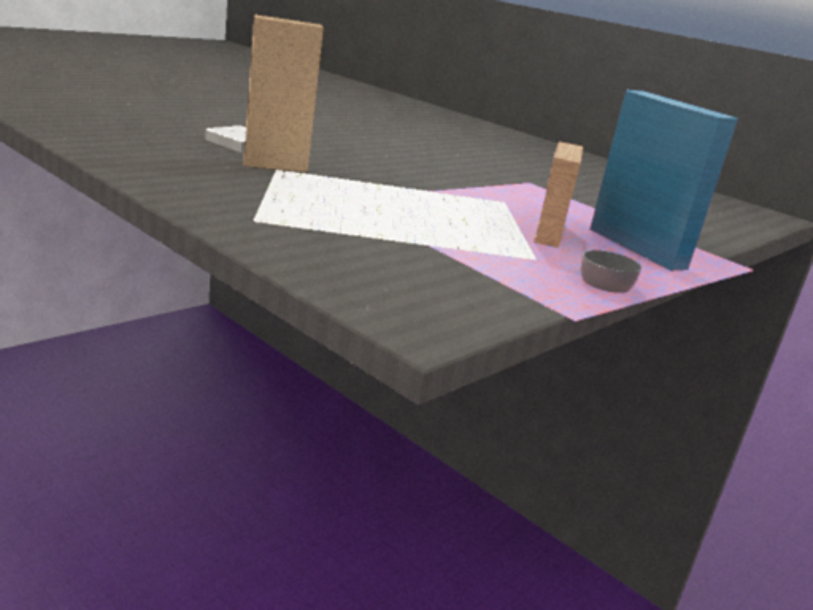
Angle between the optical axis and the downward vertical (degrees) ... 67°
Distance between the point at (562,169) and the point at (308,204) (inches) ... 11.2in
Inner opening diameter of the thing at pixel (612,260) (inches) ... 2.2in
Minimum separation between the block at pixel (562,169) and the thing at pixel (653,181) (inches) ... 1.3in
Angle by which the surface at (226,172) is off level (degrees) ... 0°
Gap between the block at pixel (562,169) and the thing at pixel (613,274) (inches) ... 2.6in
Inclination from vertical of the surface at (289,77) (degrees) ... 0°
